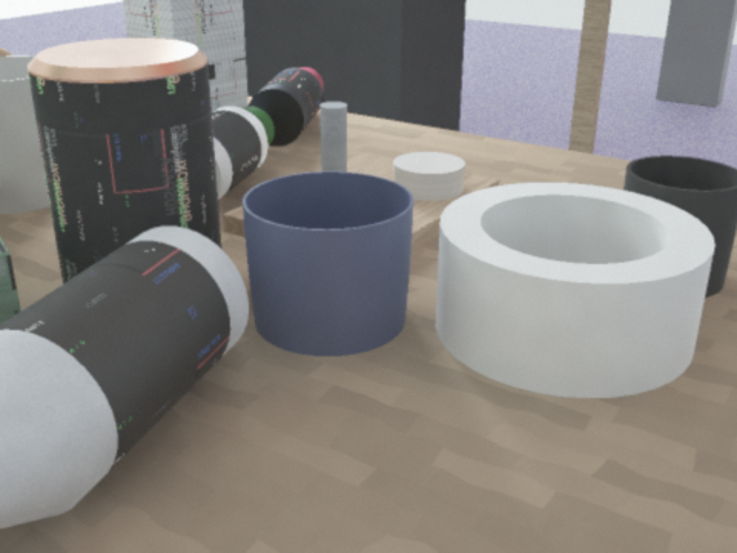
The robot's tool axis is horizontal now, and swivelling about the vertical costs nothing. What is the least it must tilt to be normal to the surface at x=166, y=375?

Roughly 4°.

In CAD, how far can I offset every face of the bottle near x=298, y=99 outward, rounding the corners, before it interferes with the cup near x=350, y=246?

Roughly 8.9 inches.

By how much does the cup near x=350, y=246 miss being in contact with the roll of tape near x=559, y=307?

Roughly 0.4 inches.

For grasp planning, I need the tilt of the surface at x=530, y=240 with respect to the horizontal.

Roughly 90°.

